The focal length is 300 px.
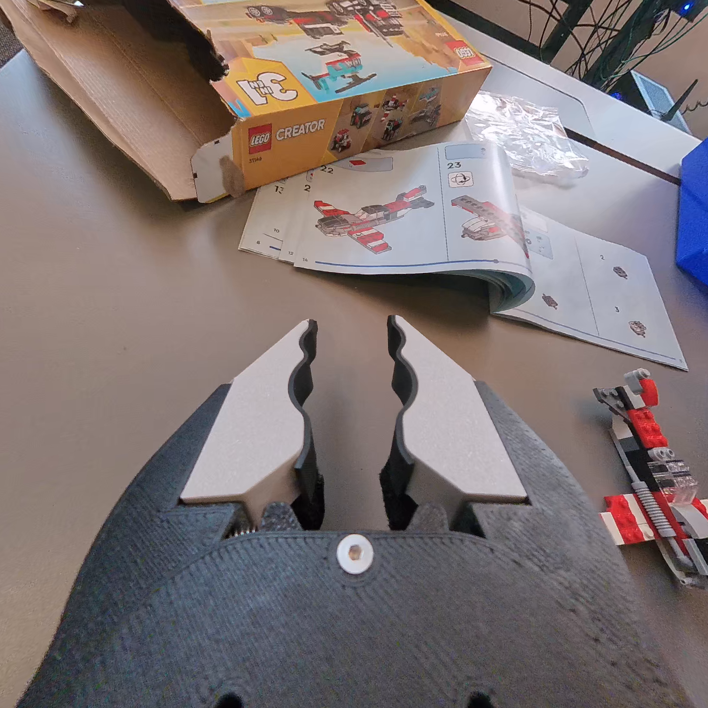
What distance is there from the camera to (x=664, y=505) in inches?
6.85

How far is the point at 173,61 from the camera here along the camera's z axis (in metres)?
0.217

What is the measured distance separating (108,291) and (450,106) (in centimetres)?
31.6

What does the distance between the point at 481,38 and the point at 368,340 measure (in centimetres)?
51.1

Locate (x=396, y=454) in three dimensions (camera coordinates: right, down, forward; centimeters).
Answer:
(1.1, 2.5, 7.5)

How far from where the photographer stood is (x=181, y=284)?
161mm

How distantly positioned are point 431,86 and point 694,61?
310.8 centimetres

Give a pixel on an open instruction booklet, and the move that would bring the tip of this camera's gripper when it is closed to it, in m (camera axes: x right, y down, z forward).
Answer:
(413, 222), offset (0.040, -0.072, 0.046)

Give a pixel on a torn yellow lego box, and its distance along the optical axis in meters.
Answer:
(344, 96), 0.188 meters

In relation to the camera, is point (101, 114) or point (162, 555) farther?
point (101, 114)

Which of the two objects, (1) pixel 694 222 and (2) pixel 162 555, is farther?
(1) pixel 694 222

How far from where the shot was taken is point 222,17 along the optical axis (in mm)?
180

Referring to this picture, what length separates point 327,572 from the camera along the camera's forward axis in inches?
1.90

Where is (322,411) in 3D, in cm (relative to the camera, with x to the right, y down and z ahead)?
(-1.6, 3.0, 15.6)

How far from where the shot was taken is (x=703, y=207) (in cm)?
32.9

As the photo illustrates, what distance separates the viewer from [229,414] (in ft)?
0.273

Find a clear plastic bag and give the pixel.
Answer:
(524, 138)

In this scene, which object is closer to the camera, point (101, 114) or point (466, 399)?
point (466, 399)

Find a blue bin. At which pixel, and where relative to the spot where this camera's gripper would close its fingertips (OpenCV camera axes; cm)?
(693, 218), offset (38.1, -13.6, 18.1)

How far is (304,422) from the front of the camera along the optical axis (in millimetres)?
80

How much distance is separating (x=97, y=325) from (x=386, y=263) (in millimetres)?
156
